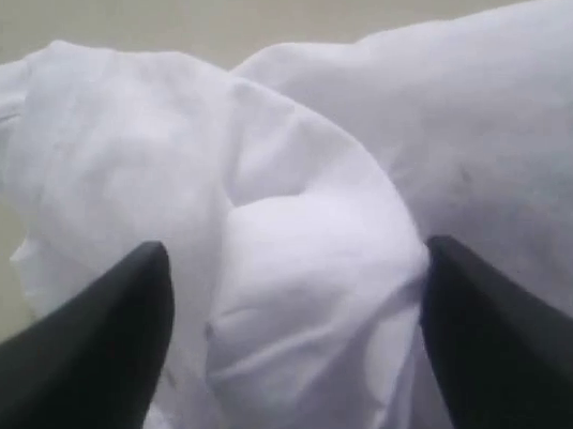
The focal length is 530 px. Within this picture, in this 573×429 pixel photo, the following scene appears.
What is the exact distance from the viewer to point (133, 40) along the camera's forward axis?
23.4 cm

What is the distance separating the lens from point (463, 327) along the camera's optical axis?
88 mm

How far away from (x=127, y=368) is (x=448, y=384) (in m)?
0.057

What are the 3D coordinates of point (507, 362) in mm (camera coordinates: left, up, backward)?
(-31, -21, -77)

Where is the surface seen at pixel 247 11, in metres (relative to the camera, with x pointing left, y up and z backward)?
(0.016, 0.082, -0.208)

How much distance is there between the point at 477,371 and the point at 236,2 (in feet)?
0.581

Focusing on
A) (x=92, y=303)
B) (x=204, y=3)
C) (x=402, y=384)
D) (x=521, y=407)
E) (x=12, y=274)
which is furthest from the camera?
(x=12, y=274)

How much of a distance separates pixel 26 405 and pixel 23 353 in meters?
0.016

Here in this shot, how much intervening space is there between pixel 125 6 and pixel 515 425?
23.0 centimetres

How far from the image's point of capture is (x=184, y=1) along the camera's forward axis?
221 millimetres

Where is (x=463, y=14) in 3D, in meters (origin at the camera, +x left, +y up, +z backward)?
(-0.059, 0.067, -0.172)

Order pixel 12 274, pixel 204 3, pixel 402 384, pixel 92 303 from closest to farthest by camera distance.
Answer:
pixel 92 303
pixel 402 384
pixel 204 3
pixel 12 274

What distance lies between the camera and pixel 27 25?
26.3 centimetres

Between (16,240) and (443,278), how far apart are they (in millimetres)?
227

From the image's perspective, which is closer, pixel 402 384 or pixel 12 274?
pixel 402 384

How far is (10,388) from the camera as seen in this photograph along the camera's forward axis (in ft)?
0.211

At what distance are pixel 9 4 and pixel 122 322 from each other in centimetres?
24.3

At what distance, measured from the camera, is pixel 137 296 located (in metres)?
0.102

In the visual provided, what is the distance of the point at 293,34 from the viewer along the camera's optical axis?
19.9 centimetres

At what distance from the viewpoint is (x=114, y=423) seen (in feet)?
0.310

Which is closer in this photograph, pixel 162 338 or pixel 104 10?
pixel 162 338

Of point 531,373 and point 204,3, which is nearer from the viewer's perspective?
point 531,373

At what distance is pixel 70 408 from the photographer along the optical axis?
73 mm
